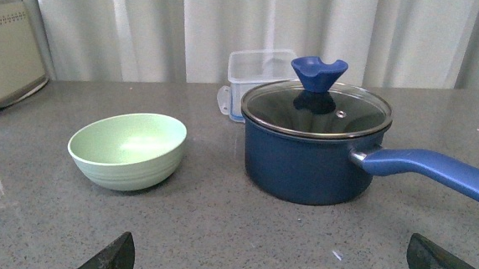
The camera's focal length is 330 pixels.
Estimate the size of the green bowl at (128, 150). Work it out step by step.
Real size ≈ 12.2 cm
Edge pixels: (69, 152), (182, 152)
Apparent size = 182 − 69 = 113 px
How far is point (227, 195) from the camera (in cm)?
37.8
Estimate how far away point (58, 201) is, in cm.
36.8
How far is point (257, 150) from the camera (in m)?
0.363
